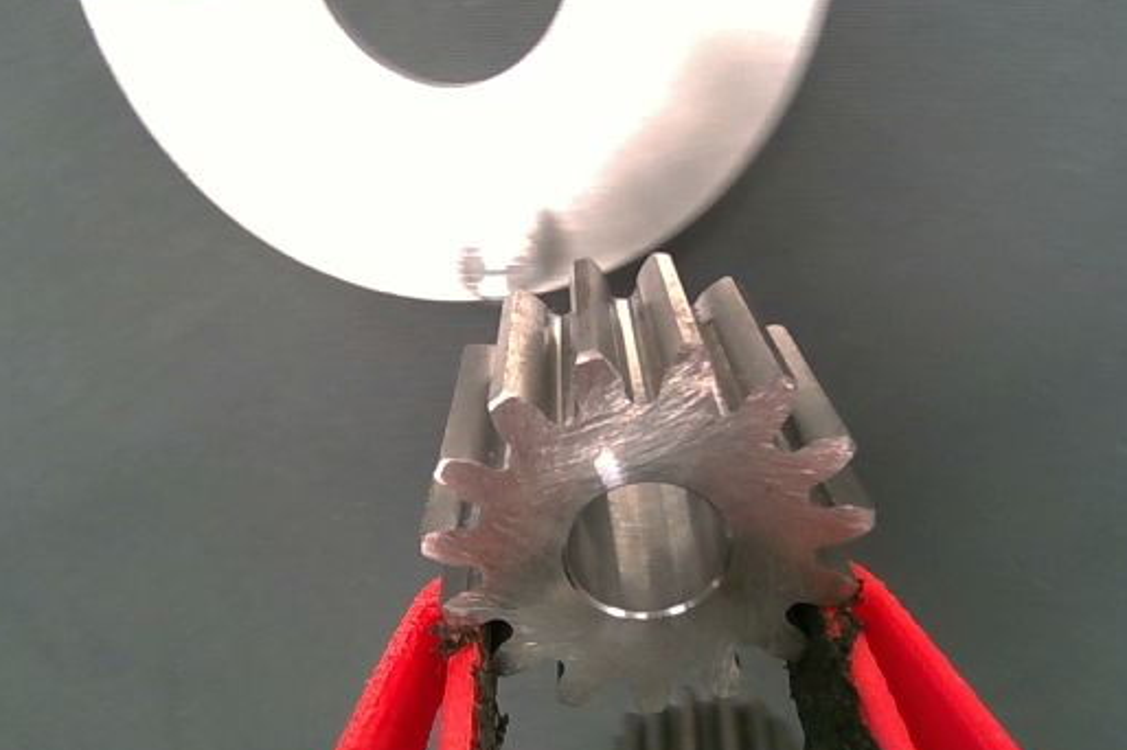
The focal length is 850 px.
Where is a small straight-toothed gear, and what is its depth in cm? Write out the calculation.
Position in the image: (678, 525)
Edges: (515, 295), (736, 676)
Apparent size = sqrt((736 - 515)^2 + (676 - 295)^2) = 440 px
Physical size ≈ 4.5 cm
Depth = focal length * physical size / apparent size = 850 * 4.5 / 440 = 8.7 cm
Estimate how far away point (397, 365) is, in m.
0.189
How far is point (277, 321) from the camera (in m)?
0.186
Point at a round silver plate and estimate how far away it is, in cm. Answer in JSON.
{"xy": [402, 185], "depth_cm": 16.5}
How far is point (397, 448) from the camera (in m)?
0.200
